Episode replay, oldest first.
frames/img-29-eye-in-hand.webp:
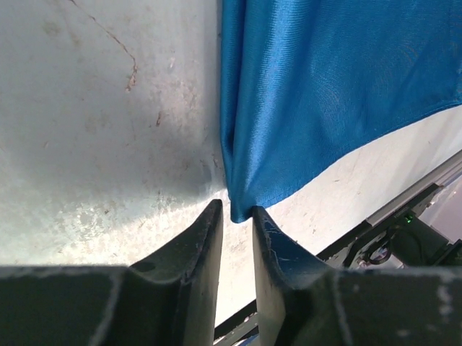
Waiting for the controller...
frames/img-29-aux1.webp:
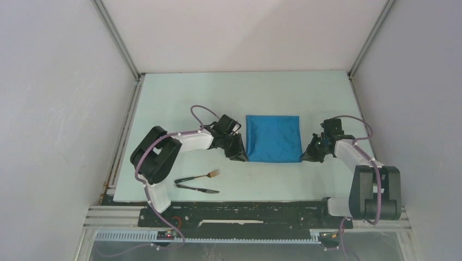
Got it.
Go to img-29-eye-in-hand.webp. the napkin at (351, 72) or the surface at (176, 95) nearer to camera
the surface at (176, 95)
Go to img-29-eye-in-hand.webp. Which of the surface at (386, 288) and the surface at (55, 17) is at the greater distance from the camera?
the surface at (55, 17)
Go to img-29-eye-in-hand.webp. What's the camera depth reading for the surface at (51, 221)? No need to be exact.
11 centimeters
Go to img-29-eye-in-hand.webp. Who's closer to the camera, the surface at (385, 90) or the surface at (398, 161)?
the surface at (385, 90)
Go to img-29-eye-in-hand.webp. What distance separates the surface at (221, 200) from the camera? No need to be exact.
16 centimeters
